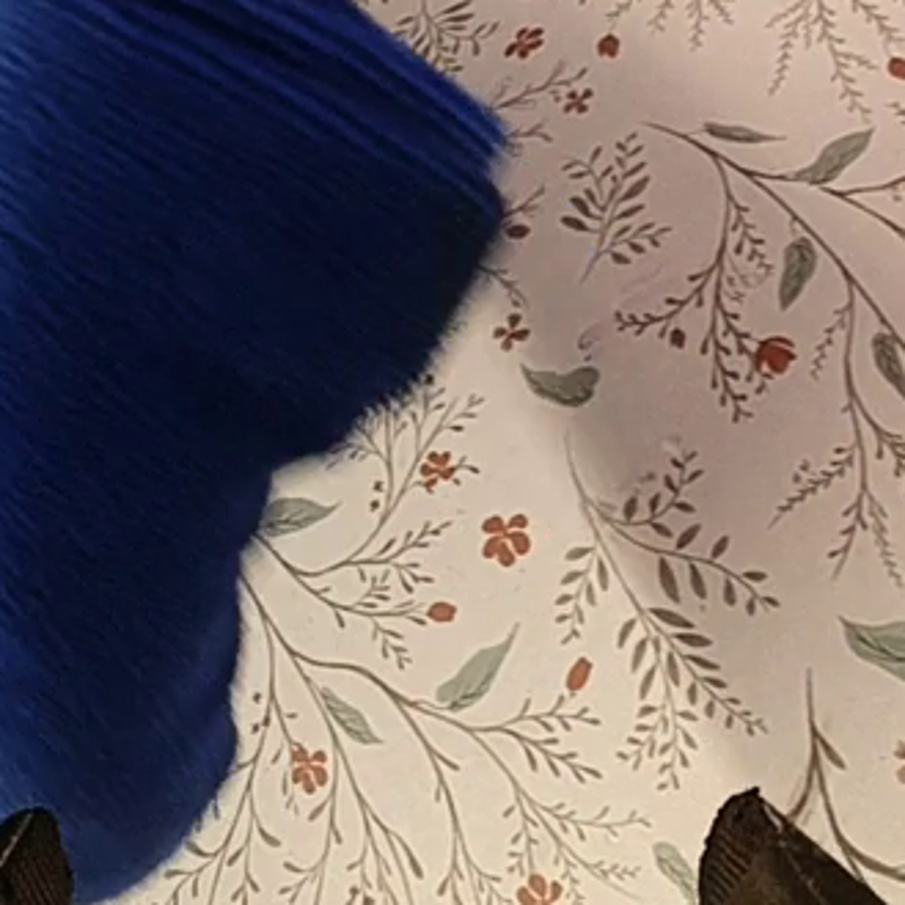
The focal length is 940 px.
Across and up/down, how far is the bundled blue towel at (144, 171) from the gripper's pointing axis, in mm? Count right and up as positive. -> (-26, 66)
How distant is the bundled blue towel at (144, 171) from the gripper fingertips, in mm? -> 79
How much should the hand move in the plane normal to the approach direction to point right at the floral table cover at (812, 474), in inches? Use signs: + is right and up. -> (4.4, -1.2)
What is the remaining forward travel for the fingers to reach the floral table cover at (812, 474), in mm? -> 129
